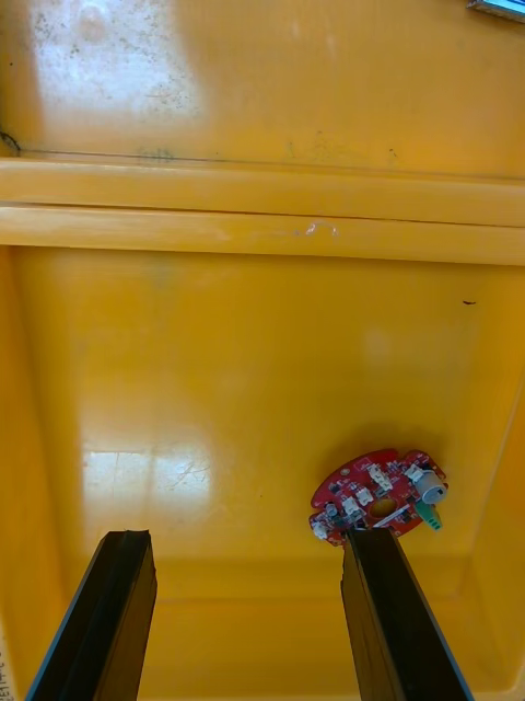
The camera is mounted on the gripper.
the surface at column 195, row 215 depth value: 16 centimeters
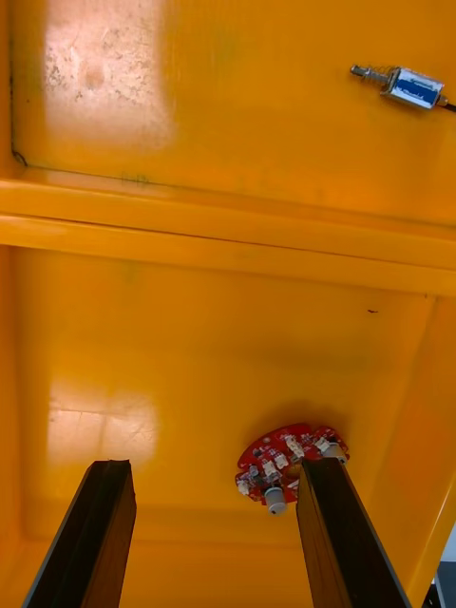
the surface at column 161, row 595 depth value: 30 centimeters
